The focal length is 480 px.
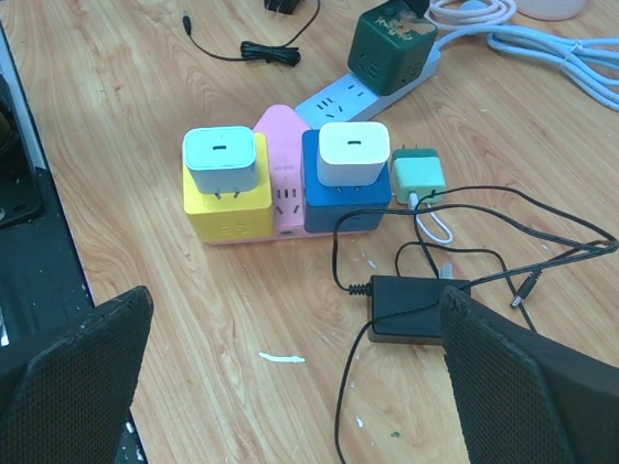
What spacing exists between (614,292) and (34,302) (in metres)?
0.462

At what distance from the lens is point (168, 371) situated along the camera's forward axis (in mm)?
345

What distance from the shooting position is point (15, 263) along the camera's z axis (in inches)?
15.24

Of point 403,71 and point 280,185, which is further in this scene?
point 403,71

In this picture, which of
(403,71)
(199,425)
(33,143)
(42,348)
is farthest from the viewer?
(33,143)

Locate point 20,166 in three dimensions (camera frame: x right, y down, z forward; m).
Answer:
(-0.262, -0.059, 0.431)

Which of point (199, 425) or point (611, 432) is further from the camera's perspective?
point (199, 425)

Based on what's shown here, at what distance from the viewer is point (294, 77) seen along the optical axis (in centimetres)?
51.0

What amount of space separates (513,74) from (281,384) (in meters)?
0.411

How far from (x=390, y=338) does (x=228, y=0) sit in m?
0.461

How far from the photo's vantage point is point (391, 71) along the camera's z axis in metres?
0.425

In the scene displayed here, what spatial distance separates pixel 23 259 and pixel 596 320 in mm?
463

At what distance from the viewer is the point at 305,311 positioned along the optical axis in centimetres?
37.1

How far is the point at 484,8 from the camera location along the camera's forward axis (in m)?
0.514

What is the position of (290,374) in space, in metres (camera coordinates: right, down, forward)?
(-0.013, 0.104, 0.345)

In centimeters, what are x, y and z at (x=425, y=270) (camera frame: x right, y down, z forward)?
(9.6, 3.2, 39.0)

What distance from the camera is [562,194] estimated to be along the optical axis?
0.431 meters

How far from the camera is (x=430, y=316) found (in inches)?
13.13

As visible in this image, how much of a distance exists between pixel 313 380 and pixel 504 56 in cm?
41.8

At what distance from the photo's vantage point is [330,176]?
302 mm

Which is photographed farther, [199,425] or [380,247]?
[380,247]

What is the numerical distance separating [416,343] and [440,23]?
1.216ft

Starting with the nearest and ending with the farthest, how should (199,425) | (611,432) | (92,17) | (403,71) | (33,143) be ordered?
(611,432) → (199,425) → (403,71) → (33,143) → (92,17)
